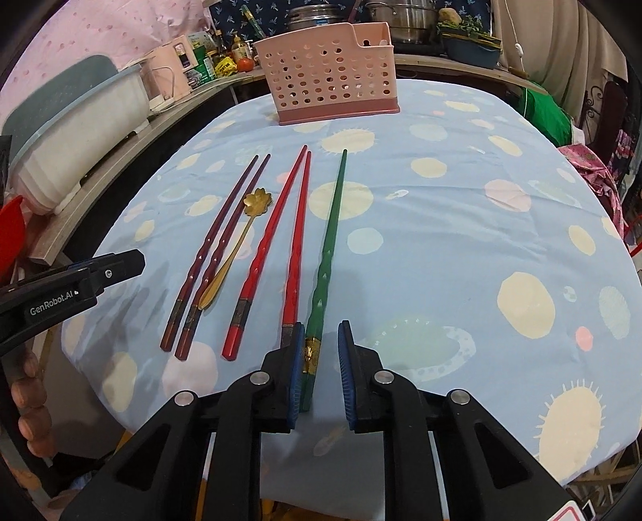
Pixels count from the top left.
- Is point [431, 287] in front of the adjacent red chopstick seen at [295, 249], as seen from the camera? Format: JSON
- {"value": true}
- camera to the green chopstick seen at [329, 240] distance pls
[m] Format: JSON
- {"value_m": 0.171}
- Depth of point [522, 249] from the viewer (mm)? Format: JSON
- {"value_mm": 136}
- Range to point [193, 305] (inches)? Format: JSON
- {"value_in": 6.2}
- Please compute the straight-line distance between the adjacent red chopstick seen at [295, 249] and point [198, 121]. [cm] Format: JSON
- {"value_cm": 72.9}
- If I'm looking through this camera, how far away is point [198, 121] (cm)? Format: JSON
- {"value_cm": 60.8}
